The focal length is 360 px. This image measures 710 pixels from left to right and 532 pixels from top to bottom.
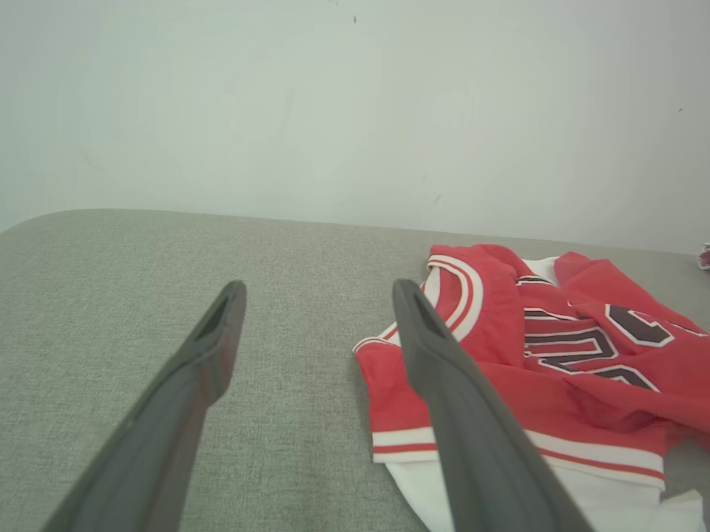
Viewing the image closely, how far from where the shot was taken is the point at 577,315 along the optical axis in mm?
261

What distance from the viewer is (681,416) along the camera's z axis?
205mm

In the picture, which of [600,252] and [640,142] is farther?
[640,142]

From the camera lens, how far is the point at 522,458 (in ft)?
0.20

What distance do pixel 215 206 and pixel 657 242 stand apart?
855 mm

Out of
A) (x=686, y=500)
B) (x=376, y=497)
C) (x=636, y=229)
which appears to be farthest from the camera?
(x=636, y=229)

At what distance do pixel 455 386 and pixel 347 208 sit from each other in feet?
1.88

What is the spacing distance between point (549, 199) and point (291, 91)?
488 mm

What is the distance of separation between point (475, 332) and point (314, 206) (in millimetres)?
430

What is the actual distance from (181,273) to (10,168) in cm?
48.8

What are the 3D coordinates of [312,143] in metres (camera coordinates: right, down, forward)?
(-0.067, -0.196, 0.576)

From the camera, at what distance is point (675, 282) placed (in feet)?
1.51

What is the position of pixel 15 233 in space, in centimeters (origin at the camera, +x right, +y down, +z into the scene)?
(-36.7, -3.6, 34.5)

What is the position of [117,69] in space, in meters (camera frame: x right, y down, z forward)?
(-0.343, -0.288, 0.487)

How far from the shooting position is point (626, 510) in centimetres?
19.2

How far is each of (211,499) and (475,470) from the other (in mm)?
153

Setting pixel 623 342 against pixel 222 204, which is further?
pixel 222 204

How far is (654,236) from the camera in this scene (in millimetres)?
751

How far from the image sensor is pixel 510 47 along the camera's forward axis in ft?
1.84

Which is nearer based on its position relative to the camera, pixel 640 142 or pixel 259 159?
pixel 259 159

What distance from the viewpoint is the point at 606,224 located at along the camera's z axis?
72.3 cm

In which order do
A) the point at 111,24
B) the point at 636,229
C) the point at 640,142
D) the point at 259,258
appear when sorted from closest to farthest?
the point at 259,258, the point at 111,24, the point at 640,142, the point at 636,229

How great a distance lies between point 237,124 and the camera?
0.55 m
